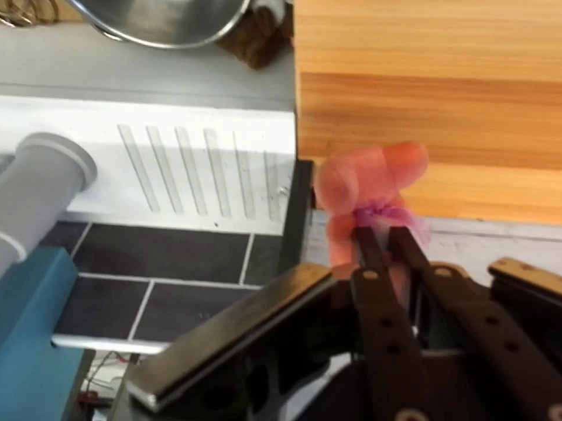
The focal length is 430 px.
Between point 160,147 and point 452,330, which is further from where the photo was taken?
point 160,147

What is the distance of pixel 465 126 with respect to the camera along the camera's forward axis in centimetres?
23.4

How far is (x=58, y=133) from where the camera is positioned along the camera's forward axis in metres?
0.297

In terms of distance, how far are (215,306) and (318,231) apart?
9.4 cm

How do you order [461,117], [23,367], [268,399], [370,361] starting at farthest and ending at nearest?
[23,367]
[461,117]
[268,399]
[370,361]

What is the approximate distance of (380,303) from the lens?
102 millimetres

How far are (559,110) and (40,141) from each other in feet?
1.041

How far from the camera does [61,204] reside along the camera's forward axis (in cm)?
29.5

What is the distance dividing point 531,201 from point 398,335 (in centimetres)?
22.7

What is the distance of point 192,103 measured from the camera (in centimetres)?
26.7

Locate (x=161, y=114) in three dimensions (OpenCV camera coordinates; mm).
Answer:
(-73, -60, 272)

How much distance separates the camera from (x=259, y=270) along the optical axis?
0.321 metres

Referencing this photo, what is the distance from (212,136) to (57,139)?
10.6 cm

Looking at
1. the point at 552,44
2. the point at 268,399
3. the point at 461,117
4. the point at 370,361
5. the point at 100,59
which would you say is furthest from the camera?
the point at 100,59

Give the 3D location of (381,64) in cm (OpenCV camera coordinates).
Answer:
(5.1, -7.5, 21.6)

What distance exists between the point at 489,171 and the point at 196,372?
0.229m

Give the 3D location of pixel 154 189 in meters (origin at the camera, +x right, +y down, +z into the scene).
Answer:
(-0.092, -0.015, 0.324)

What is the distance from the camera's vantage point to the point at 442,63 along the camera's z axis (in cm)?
21.0

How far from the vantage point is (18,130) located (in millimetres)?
301

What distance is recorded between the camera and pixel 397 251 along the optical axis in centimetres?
14.5

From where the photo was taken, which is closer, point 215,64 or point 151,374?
point 151,374

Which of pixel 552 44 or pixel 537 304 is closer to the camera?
pixel 537 304

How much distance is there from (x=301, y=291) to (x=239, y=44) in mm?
211
